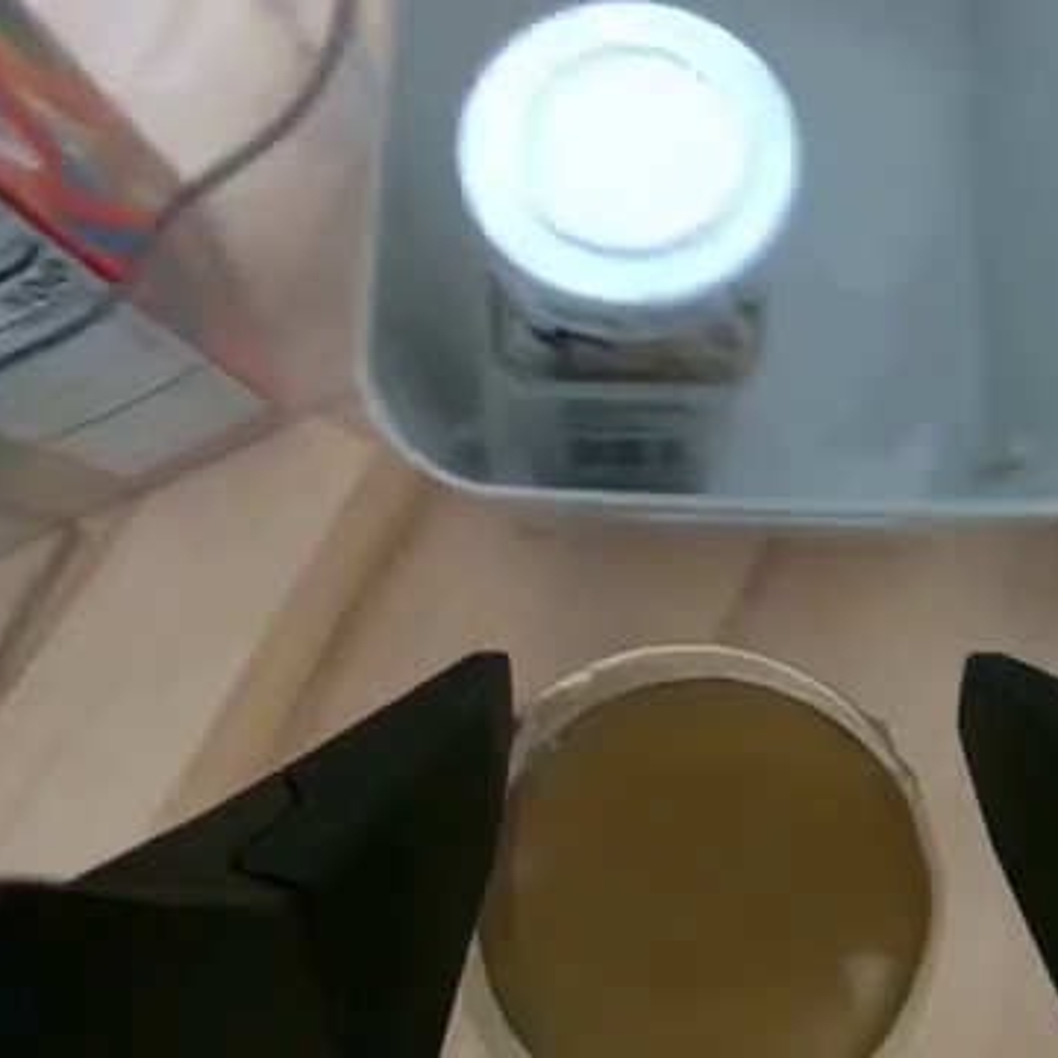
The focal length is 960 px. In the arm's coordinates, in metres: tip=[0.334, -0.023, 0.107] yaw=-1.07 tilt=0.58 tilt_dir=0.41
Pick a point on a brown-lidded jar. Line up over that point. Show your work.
Brown-lidded jar: at (712, 868)
Spot straight below the gripper: (738, 706)
Error right in the image ≈ -0.003 m
Error up in the image ≈ -0.019 m
Image right, in the arm's axes = (cos(yaw), sin(yaw)) = (cos(-1.07), sin(-1.07)) = (0.480, -0.877)
Image up, in the arm's axes = (-sin(yaw), cos(yaw)) = (0.877, 0.480)
Move = error right * image right + error up * image up = -0.003 * (0.480, -0.877) + (-0.019) * (0.877, 0.480) = (-0.018, -0.006) m
Goal = tip + move = (0.334, -0.023) + (-0.018, -0.006) = (0.316, -0.029) m
Length of the move = sqrt((-0.018)^2 + (-0.006)^2) = 0.019 m
Lined up to begin with (within 0.02 m)? 0.019 < 0.02, so yes
